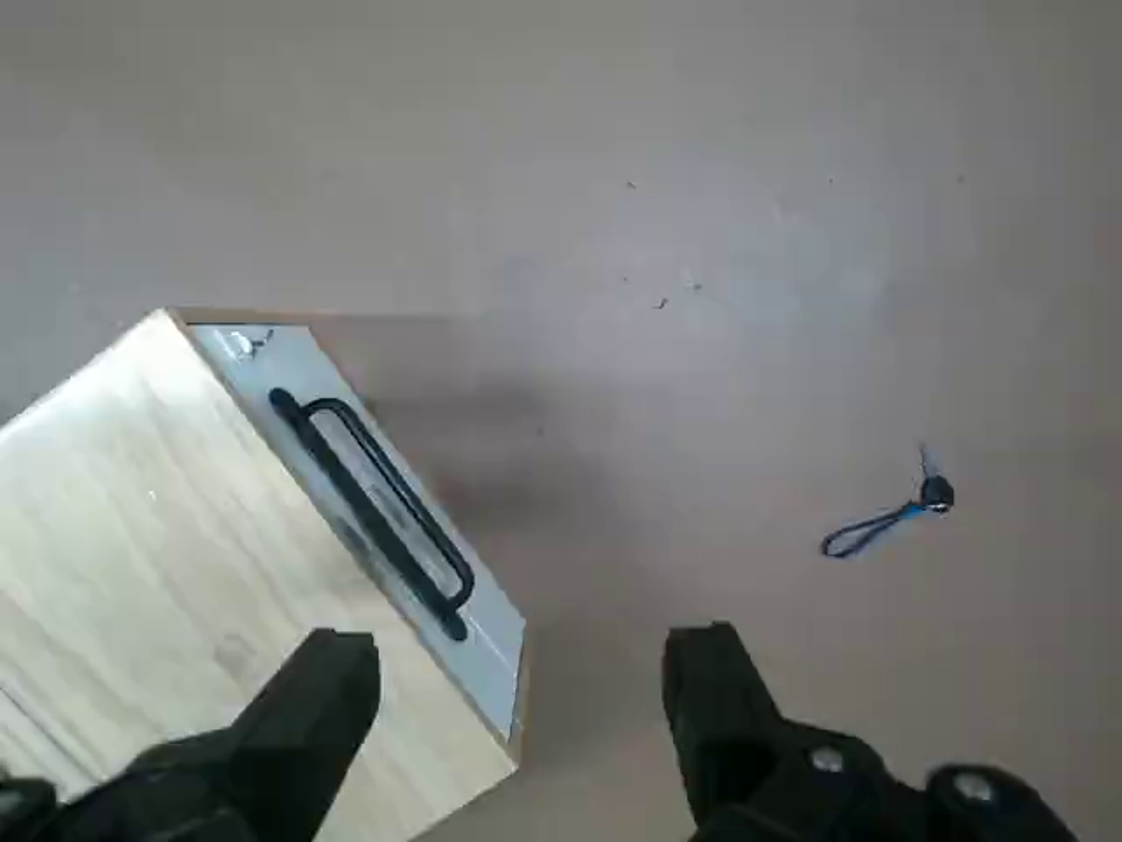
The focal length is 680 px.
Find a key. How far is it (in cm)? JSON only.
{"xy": [893, 516], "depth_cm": 60.6}
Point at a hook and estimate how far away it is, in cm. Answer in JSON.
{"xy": [239, 344], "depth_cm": 43.0}
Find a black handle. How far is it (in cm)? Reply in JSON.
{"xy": [372, 516], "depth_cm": 44.5}
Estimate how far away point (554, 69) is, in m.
0.556
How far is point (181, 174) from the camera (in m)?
0.570
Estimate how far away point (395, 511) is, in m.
0.480
